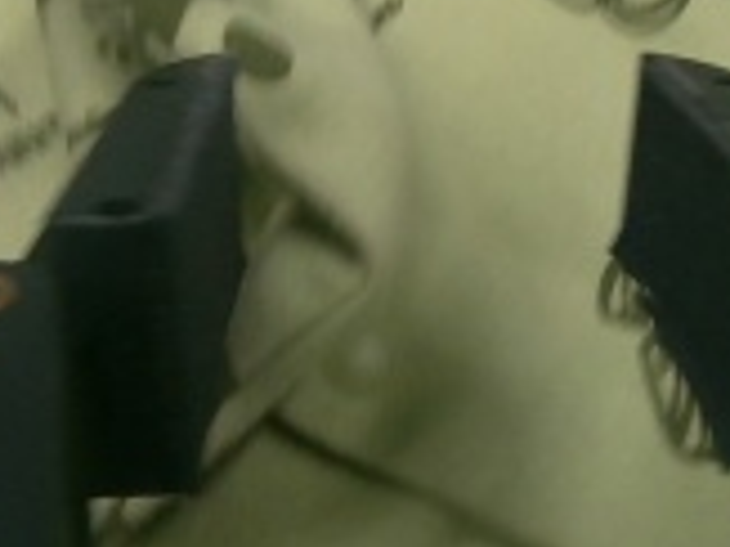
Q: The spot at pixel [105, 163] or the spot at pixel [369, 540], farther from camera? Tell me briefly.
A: The spot at pixel [369, 540], by depth.
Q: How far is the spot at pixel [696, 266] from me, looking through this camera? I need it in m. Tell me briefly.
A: The depth is 0.094 m.
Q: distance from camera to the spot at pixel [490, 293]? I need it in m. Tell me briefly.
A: Close to 0.135 m.
